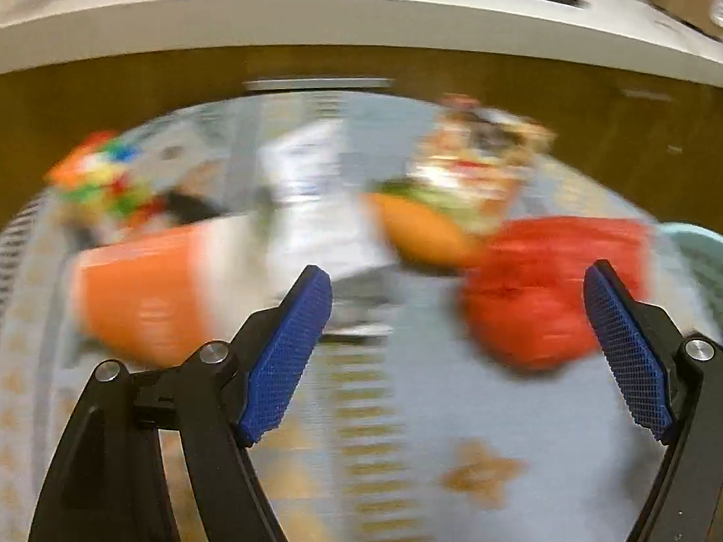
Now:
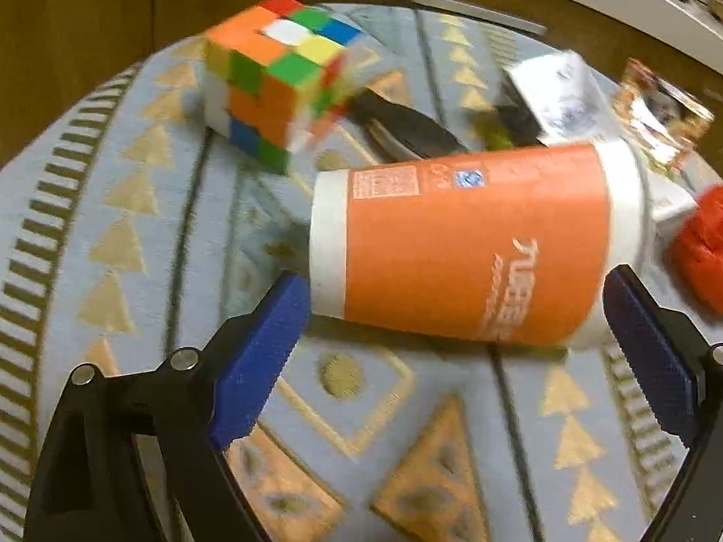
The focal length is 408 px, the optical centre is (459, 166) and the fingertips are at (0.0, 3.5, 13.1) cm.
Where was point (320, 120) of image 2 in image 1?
[131, 218]
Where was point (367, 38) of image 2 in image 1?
[190, 139]
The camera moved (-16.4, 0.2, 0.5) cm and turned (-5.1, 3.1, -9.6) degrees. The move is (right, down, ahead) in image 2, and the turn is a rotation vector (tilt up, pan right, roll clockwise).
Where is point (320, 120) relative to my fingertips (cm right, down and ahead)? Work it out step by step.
In image 1: (131, 218)
Lens distortion: too large to triangulate
Depth by eye ≈ 18.4 cm
Right of the camera ≈ -6.5 cm
Down from the camera ≈ -2.1 cm
From the fingertips = (right, down, depth) − fingertips = (-6.5, -2.1, 18.4) − (0.0, 3.5, 13.1) = (-6.5, -5.6, 5.3) cm
Between the fingers? no
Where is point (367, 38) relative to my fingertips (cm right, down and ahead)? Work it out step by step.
In image 1: (190, 139)
Lens distortion: too large to triangulate
Depth by eye ≈ 27.6 cm
Right of the camera ≈ -6.5 cm
Down from the camera ≈ -9.1 cm
From the fingertips = (right, down, depth) − fingertips = (-6.5, -9.1, 27.6) − (0.0, 3.5, 13.1) = (-6.5, -12.6, 14.5) cm
Between the fingers? no
